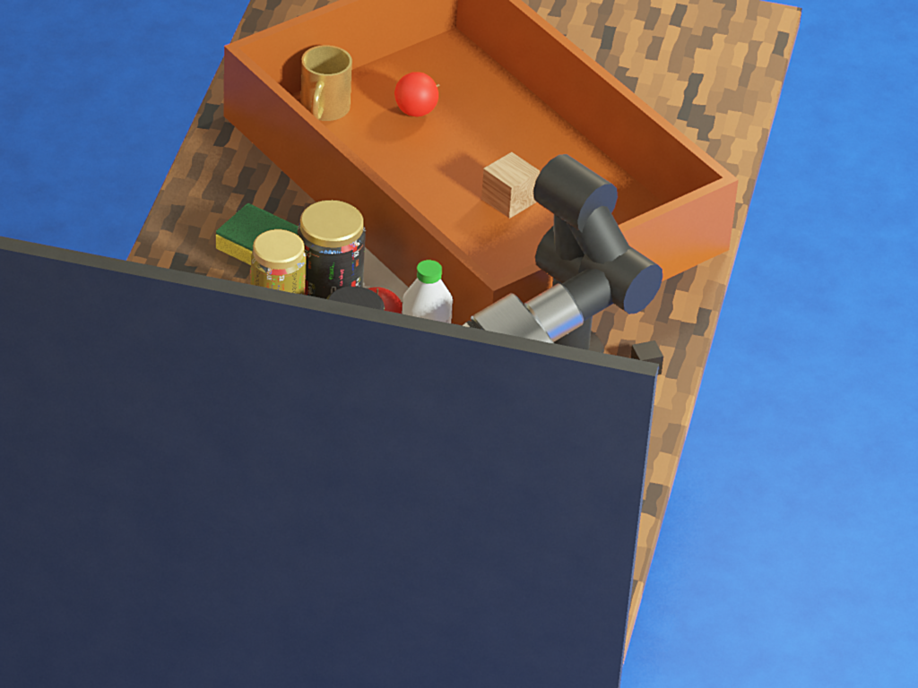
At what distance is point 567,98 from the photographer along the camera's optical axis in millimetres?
4864

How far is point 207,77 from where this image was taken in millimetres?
5944

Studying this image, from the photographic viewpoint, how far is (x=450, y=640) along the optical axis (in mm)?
4050

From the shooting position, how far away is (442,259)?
4.514 metres

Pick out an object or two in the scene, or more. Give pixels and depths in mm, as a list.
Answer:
- jar [332,247]: 4500 mm
- block [509,184]: 4696 mm

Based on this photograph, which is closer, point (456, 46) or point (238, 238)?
point (238, 238)

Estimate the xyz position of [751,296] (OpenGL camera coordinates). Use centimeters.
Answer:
(46.0, 7.4, -559.7)

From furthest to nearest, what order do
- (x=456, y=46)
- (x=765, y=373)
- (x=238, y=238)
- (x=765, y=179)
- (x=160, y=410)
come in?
(x=765, y=179) → (x=765, y=373) → (x=456, y=46) → (x=238, y=238) → (x=160, y=410)

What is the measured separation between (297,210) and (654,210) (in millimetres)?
490

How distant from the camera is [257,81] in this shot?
15.559 ft

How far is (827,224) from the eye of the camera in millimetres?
5740

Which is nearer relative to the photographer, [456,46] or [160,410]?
[160,410]

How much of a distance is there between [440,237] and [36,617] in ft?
2.401

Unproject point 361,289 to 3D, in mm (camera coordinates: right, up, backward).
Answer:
(-121, 68, -4442)

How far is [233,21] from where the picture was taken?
6.064 meters

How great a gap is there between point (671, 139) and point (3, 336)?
114.2cm

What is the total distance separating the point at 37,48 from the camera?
5.978 m

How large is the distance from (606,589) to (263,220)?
0.936 m
